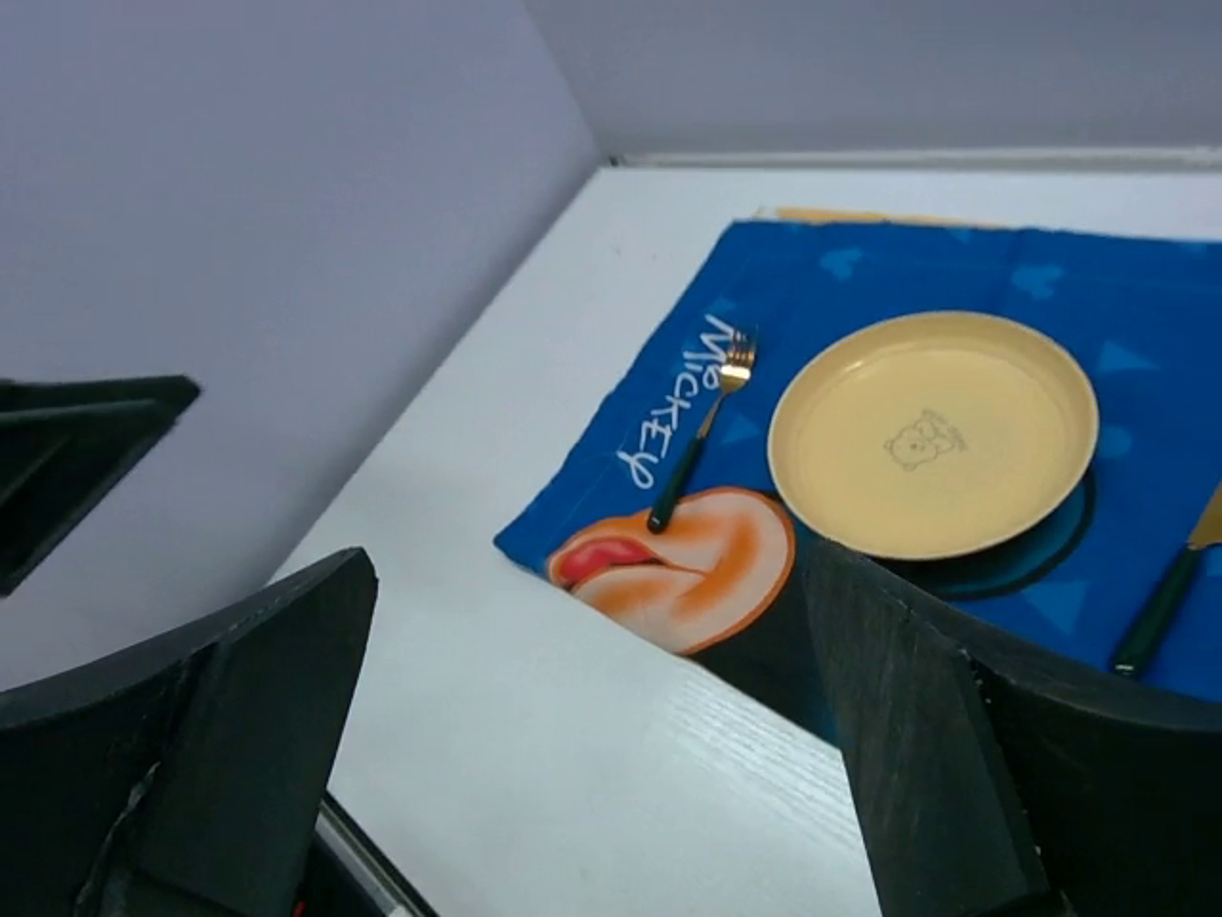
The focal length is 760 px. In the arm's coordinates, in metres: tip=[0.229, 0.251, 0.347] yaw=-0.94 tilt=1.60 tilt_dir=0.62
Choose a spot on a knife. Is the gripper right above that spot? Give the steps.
Knife: pixel (1142, 639)
Going straight down, the gripper lands at: (895, 894)
Gap right in the picture ≈ 0.149 m
Gap up in the picture ≈ 0.098 m
Picture right, in the arm's axes = (cos(yaw), sin(yaw)) = (cos(-0.94), sin(-0.94)) = (0.590, -0.808)
Picture up, in the arm's axes = (-sin(yaw), cos(yaw)) = (0.808, 0.590)
Move = gap right × picture right + gap up × picture up = 0.149 × (0.590, -0.808) + 0.098 × (0.808, 0.590) = (0.167, -0.063) m
New position = tip + move = (0.229, 0.251) + (0.167, -0.063) = (0.396, 0.188) m
Length of the move = √(0.167² + (-0.063)²) = 0.178 m
Lined up (within 0.02 m)? 0.178 ≥ 0.02, so no
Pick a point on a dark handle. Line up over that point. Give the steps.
Dark handle: pixel (663, 507)
Going straight down, the gripper lands at: (895, 894)
Gap right in the picture ≈ -0.104 m
Gap up in the picture ≈ 0.266 m
Picture right, in the arm's axes = (cos(yaw), sin(yaw)) = (cos(-0.94), sin(-0.94)) = (0.590, -0.808)
Picture up, in the arm's axes = (-sin(yaw), cos(yaw)) = (0.808, 0.590)
Move = gap right × picture right + gap up × picture up = -0.104 × (0.590, -0.808) + 0.266 × (0.808, 0.590) = (0.154, 0.241) m
New position = tip + move = (0.229, 0.251) + (0.154, 0.241) = (0.383, 0.492) m
Length of the move = √(0.154² + 0.241²) = 0.286 m
Lined up before moving (within 0.02 m)? 0.286 ≥ 0.02, so no
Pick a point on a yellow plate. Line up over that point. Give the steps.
Yellow plate: pixel (936, 430)
Going straight down, the gripper lands at: (895, 894)
Gap right in the picture ≈ 0.092 m
Gap up in the picture ≈ 0.263 m
Picture right, in the arm's axes = (cos(yaw), sin(yaw)) = (cos(-0.94), sin(-0.94)) = (0.590, -0.808)
Picture up, in the arm's axes = (-sin(yaw), cos(yaw)) = (0.808, 0.590)
Move = gap right × picture right + gap up × picture up = 0.092 × (0.590, -0.808) + 0.263 × (0.808, 0.590) = (0.267, 0.081) m
New position = tip + move = (0.229, 0.251) + (0.267, 0.081) = (0.496, 0.332) m
Length of the move = √(0.267² + 0.081²) = 0.279 m
Lined up before moving (within 0.02 m)? 0.279 ≥ 0.02, so no
